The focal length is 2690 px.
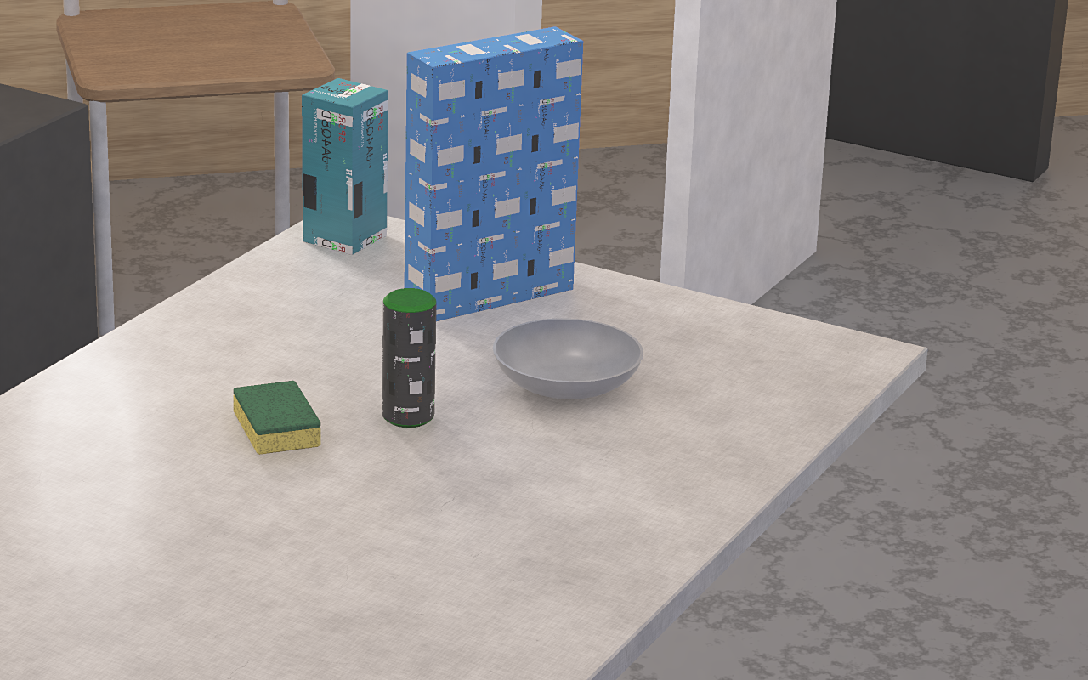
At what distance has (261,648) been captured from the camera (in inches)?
91.15

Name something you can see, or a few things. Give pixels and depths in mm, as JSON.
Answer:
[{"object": "box", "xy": [492, 169], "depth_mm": 2904}, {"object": "sponge", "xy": [276, 417], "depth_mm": 2654}]

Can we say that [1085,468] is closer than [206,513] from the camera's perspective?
No

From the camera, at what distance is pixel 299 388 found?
8.906 ft

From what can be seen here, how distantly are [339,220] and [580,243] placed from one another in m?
2.065

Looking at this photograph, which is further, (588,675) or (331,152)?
(331,152)

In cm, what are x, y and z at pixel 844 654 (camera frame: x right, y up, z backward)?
(42.5, -44.6, -380.2)

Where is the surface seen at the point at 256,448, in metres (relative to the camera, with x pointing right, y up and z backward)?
(-0.283, -0.106, -2.639)

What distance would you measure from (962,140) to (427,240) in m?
2.836

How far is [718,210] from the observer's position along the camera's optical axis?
15.237 ft

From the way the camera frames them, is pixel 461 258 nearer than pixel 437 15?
Yes

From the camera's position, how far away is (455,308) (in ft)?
9.668

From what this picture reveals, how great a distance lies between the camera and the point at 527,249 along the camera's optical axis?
2.972 m

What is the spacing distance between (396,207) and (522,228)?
2.039 m

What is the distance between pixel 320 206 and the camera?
3.097 metres

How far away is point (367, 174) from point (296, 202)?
2207 millimetres

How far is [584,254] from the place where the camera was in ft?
16.678

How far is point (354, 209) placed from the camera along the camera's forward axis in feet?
10.097
